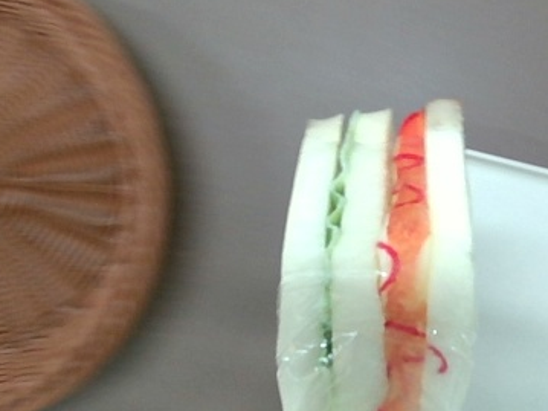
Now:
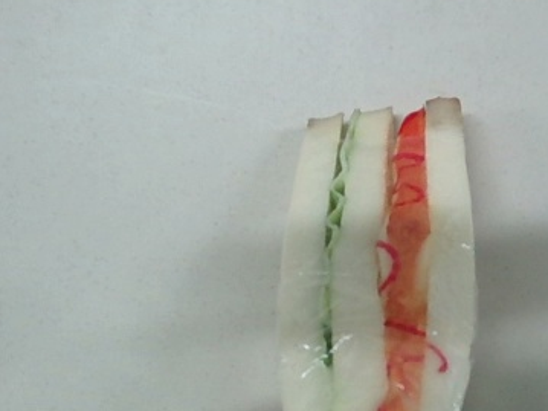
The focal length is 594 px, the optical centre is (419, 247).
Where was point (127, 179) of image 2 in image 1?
[523, 296]
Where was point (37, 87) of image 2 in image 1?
[500, 243]
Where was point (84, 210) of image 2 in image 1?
[498, 304]
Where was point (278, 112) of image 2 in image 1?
out of view
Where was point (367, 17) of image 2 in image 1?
out of view
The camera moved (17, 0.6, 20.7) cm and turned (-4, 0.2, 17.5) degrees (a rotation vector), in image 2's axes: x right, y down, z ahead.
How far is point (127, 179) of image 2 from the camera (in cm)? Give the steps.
Match in image 1: (523, 296)
Lens distortion: small
Without the rotation = (523, 296) rotated by (4, -0.2, -17.5) degrees = (524, 222)
Shift in x = 524 - 127 = 397 px
Pixels from centre = 524 - 419 = 105 px
Depth = (focal length * move right - pixels from centre * move ahead) / shift = (594 * 17 - 105 * 20.7) / 397 = (10098 - 2173.5) / 397 = 7924.5 / 397 = 20.0 cm
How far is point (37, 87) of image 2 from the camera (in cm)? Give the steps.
Match in image 1: (500, 243)
Lens distortion: small
Without the rotation = (500, 243) rotated by (4, -0.2, -17.5) degrees = (487, 178)
Shift in x = 487 - 37 = 450 px
Pixels from centre = 487 - 419 = 68 px
Depth = (focal length * move right - pixels from centre * move ahead) / shift = (594 * 17 - 68 * 20.7) / 450 = (10098 - 1407.6) / 450 = 8690.4 / 450 = 19.3 cm
